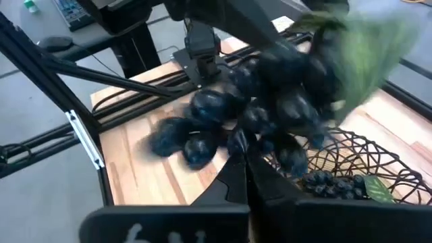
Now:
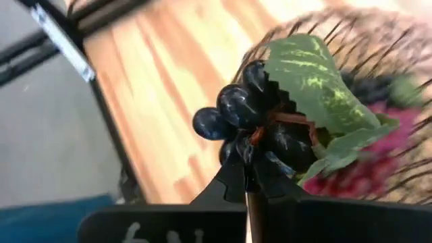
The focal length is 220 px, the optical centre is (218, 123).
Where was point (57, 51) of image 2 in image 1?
[75, 142]
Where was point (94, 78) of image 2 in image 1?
[103, 167]
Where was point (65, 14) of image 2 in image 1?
[91, 113]
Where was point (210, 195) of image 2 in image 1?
on the gripper
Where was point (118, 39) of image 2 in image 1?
[130, 133]
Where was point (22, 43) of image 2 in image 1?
[46, 134]
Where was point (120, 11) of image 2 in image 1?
[136, 112]
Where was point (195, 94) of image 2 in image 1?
[194, 186]
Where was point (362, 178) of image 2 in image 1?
out of view
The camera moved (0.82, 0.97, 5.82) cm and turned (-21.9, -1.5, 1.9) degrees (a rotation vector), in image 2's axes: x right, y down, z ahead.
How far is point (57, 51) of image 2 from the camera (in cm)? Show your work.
Same point in image 1: (75, 142)
Lens distortion: small
Corrected for the turn = (75, 142) rotated by (21.9, 1.5, -1.9) degrees = (77, 61)
Disparity in x = 77 - 57 = 20 px
Pixels from centre = 77 - 218 = -141 px
Depth = (focal length * move right - pixels from centre * move ahead) / disparity = (220 * 0.82 - (-141) * 5.82) / 20 = (180.4 - (-820.62)) / 20 = 1001.02 / 20 = 50.1 cm
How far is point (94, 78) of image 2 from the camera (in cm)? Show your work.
Same point in image 1: (103, 167)
Lens distortion: small
Corrected for the turn = (103, 167) rotated by (21.9, 1.5, -1.9) degrees = (111, 86)
Disparity in x = 111 - 94 = 17 px
Pixels from centre = 111 - 218 = -107 px
Depth = (focal length * move right - pixels from centre * move ahead) / disparity = (220 * 0.82 - (-107) * 5.82) / 17 = (180.4 - (-622.74)) / 17 = 803.14 / 17 = 47.2 cm
